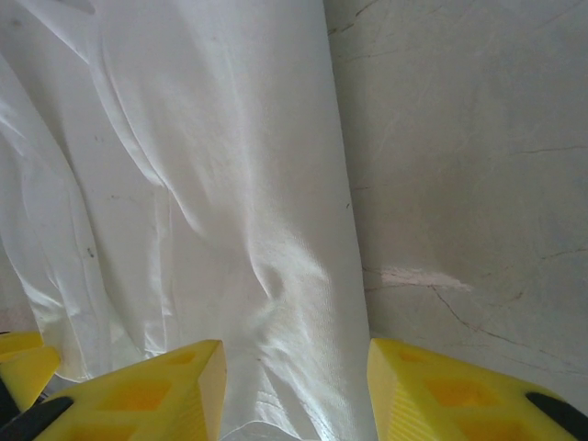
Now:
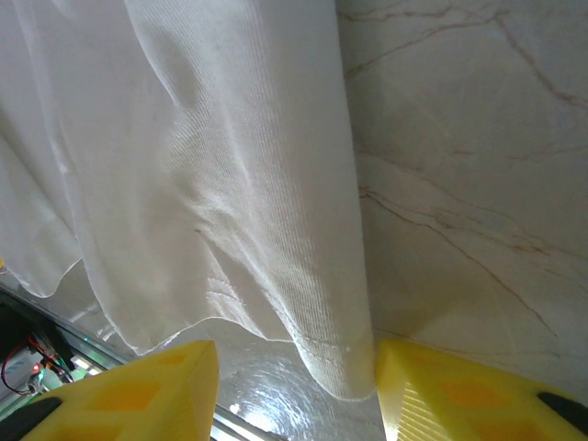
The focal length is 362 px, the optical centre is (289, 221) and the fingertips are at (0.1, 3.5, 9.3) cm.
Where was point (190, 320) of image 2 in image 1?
[239, 423]
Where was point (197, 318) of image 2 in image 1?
[245, 421]
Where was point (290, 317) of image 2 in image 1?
[327, 425]
